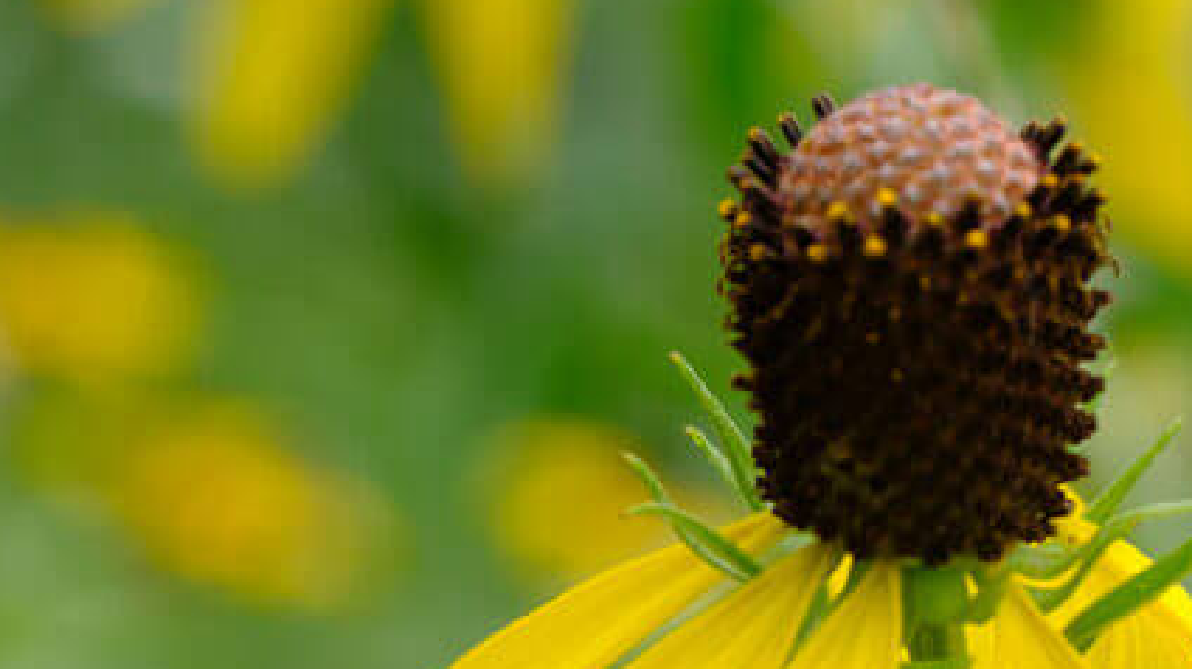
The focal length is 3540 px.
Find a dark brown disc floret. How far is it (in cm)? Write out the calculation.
Pixel: (915, 321)
Edge pixels: (898, 85), (934, 563)
Apparent size = √((934 - 898)² + (563 - 85)²) = 479 px
True size ≈ 2.1 cm
Distance from the camera = focal length · true size / apparent size = 3540 · 2.1 / 479 = 15.5 cm
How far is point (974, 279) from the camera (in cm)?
15.7
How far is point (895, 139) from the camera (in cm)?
15.8
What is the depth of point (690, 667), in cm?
14.5
